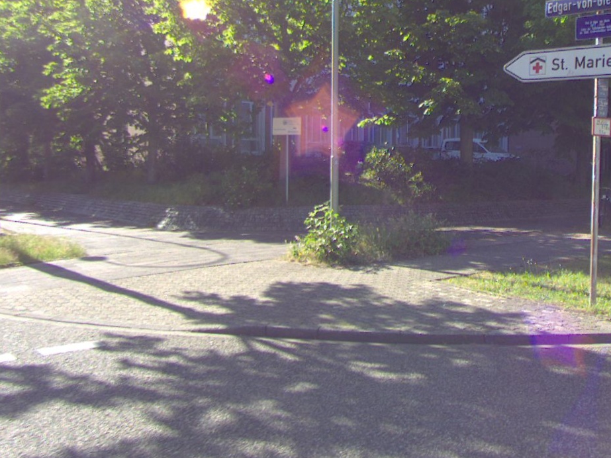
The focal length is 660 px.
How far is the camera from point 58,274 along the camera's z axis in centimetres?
1005

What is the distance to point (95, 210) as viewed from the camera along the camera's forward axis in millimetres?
20942

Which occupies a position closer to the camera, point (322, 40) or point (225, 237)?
point (225, 237)

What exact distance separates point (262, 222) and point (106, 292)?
689 centimetres

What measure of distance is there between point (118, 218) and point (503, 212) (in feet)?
35.3

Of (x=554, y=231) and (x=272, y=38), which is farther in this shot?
(x=272, y=38)

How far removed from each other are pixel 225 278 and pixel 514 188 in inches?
501

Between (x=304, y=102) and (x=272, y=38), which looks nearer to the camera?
(x=304, y=102)

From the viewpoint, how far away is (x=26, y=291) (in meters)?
8.96

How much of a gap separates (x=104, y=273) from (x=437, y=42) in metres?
12.0

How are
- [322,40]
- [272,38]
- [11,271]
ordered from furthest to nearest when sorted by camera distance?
[272,38]
[322,40]
[11,271]

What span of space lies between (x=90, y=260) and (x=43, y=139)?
22472mm

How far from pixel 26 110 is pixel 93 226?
7962mm

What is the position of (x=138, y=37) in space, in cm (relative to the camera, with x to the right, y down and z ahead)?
(-460, -516, 1863)

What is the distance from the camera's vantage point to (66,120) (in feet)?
69.2

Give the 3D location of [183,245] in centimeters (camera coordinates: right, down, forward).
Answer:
(-225, 29, 1274)

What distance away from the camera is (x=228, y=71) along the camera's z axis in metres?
14.7

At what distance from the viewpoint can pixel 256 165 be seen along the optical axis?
1784cm

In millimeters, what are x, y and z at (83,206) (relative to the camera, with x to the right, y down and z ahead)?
(-7050, -743, 22169)

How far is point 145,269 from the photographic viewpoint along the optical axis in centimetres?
1011

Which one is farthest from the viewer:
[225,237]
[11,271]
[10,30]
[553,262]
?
[10,30]

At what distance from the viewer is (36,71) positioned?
968 inches

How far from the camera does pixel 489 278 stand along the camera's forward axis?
834 cm
